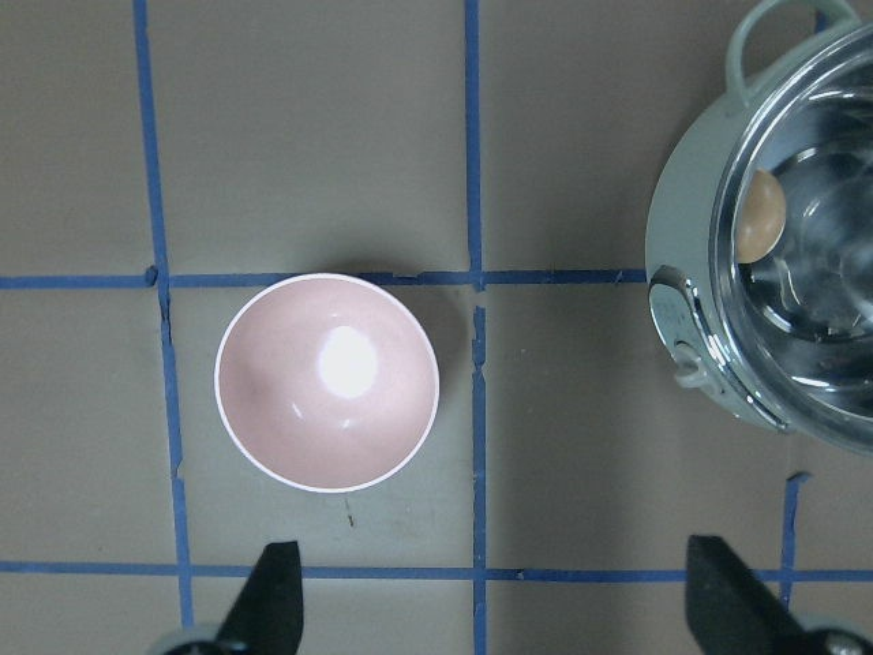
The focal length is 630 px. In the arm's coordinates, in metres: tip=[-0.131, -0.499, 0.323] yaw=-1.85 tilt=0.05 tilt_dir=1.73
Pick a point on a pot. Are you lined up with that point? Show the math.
Pot: pixel (774, 367)
Where the gripper would land: (476, 349)
Offset right in the image ≈ 0.171 m
Offset up in the image ≈ 0.007 m, after correcting for the viewing angle (in raw pixels, the point is below the landing spot)
Image right, in the arm's axes = (cos(yaw), sin(yaw)) = (cos(-1.85), sin(-1.85)) = (-0.276, -0.961)
Image up, in the arm's axes = (-sin(yaw), cos(yaw)) = (0.961, -0.276)
Move = offset right × image right + offset up × image up = 0.171 × (-0.276, -0.961) + 0.007 × (0.961, -0.276) = (-0.040, -0.166) m
New position = tip + move = (-0.131, -0.499) + (-0.040, -0.166) = (-0.171, -0.665) m
Length of the move = √((-0.040)² + (-0.166)²) = 0.171 m
Lined up (within 0.02 m)? 0.171 ≥ 0.02, so no
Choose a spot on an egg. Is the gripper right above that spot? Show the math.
Egg: pixel (761, 219)
Where the gripper would land: (476, 349)
Offset right in the image ≈ 0.176 m
Offset up in the image ≈ 0.094 m
Image right, in the arm's axes = (cos(yaw), sin(yaw)) = (cos(-1.85), sin(-1.85)) = (-0.276, -0.961)
Image up, in the arm's axes = (-sin(yaw), cos(yaw)) = (0.961, -0.276)
Move = offset right × image right + offset up × image up = 0.176 × (-0.276, -0.961) + 0.094 × (0.961, -0.276) = (0.042, -0.195) m
New position = tip + move = (-0.131, -0.499) + (0.042, -0.195) = (-0.089, -0.694) m
Length of the move = √(0.042² + (-0.195)²) = 0.199 m
Lined up (within 0.02 m)? 0.199 ≥ 0.02, so no
